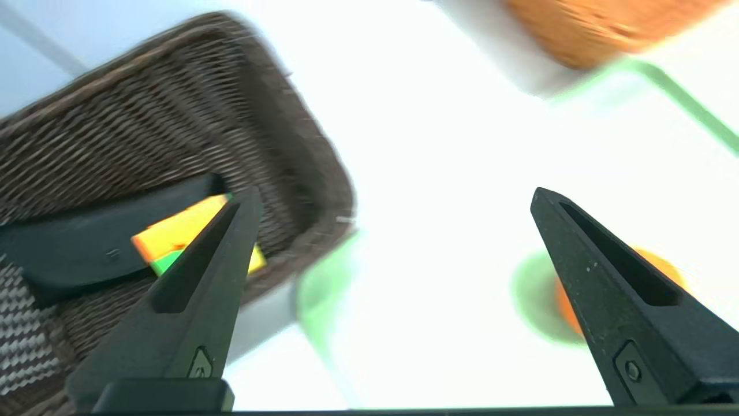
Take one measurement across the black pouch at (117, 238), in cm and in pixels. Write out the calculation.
Physical size: about 6.3 cm
Opposite edges: (108, 202), (128, 280)
Size in pixels = sqrt((128 - 108)^2 + (280 - 202)^2) = 81 px
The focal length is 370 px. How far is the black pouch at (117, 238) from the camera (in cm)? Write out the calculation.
Distance = focal length * physical size / size in pixels = 370 * 6.3 / 81 = 28.8 cm
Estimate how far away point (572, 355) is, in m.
0.278
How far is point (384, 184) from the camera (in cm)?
33.4
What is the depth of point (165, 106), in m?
0.295
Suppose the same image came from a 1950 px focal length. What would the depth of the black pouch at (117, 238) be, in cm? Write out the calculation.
Distance = focal length * physical size / size in pixels = 1950 * 6.3 / 81 = 151.7 cm
